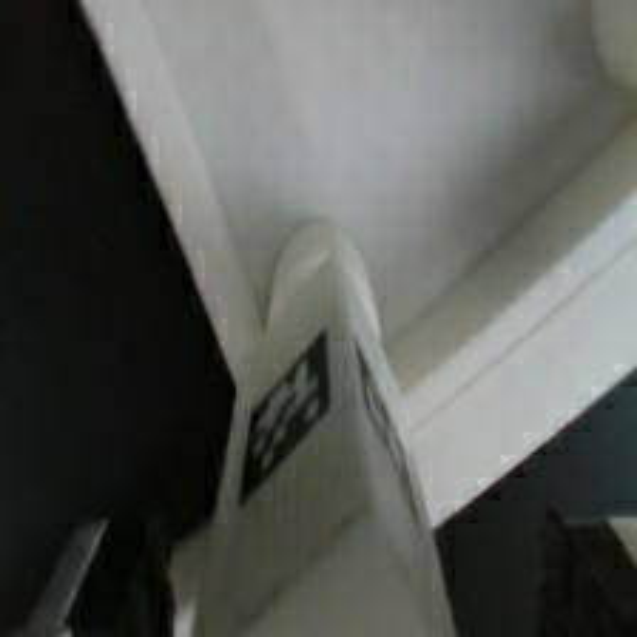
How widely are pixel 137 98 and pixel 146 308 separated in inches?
1.95

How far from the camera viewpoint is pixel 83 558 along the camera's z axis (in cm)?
7.3

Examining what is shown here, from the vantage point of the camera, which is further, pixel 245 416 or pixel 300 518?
pixel 245 416

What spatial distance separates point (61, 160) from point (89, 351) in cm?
3.7

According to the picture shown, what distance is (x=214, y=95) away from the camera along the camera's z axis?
0.143m

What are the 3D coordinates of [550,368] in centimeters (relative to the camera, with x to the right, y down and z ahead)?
(6.8, 0.9, 13.4)

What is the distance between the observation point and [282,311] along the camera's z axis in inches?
4.85

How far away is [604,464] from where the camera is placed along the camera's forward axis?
0.170 m

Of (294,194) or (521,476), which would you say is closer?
(294,194)

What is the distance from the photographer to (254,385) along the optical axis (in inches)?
4.18

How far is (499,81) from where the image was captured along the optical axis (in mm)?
145

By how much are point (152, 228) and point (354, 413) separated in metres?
0.103

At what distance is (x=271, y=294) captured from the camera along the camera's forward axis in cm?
15.1

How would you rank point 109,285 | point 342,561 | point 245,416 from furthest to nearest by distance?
point 109,285, point 245,416, point 342,561

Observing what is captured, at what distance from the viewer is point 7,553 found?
0.170 m

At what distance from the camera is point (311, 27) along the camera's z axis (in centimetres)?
14.0

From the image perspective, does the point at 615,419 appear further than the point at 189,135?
Yes

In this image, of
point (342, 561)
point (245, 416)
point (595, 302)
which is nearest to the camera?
point (342, 561)

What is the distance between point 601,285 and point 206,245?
4.48 inches

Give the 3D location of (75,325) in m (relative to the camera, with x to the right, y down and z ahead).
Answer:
(-0.085, 0.002, 0.155)

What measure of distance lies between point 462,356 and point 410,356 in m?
0.018

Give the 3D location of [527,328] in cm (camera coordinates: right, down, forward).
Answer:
(6.0, 0.2, 13.2)

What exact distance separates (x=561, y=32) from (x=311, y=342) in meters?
0.105
